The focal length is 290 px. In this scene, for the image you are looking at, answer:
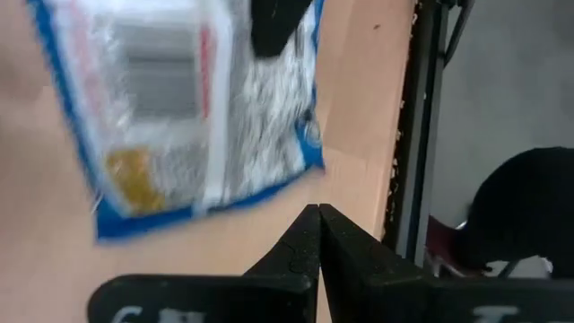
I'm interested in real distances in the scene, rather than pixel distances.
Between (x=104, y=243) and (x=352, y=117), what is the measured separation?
15.1cm

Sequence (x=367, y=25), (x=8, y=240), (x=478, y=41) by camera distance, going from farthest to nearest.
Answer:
(x=478, y=41) → (x=367, y=25) → (x=8, y=240)

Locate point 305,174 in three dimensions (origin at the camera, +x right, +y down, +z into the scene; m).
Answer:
(0.009, 0.006, 0.167)

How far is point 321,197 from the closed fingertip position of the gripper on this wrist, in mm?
57

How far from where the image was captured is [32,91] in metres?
0.136

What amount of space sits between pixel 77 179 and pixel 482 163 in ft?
5.032

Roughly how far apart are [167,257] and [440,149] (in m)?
1.334

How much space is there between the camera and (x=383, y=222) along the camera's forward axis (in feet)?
0.577

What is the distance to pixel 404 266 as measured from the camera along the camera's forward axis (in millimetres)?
61

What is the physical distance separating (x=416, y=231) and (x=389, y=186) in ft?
0.105

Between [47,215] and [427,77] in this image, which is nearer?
[47,215]

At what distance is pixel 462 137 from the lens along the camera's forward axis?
4.298ft

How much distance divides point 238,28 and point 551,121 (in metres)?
2.001

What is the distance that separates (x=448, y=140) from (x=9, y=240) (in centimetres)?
143.2

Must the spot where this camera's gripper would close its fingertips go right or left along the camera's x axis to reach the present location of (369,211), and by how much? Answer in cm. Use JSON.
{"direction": "right", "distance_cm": 3.8}

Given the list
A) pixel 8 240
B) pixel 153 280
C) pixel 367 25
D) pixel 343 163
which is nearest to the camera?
pixel 153 280

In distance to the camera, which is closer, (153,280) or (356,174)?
(153,280)

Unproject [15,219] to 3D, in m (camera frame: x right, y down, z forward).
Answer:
(-0.118, 0.024, 0.124)

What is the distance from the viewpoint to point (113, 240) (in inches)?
5.20

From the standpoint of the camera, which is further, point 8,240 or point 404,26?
point 404,26

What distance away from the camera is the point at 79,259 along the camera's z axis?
0.416 ft

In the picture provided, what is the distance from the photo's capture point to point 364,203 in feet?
0.571

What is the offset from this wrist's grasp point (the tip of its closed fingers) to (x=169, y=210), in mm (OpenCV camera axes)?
(-68, 3, 31)

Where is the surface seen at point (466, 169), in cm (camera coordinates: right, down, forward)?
(78.4, 2.1, 127.6)

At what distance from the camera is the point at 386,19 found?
8.34 inches

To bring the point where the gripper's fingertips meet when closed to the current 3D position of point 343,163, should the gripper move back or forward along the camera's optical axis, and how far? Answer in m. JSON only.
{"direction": "forward", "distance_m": 0.066}

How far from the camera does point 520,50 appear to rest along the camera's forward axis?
5.195 feet
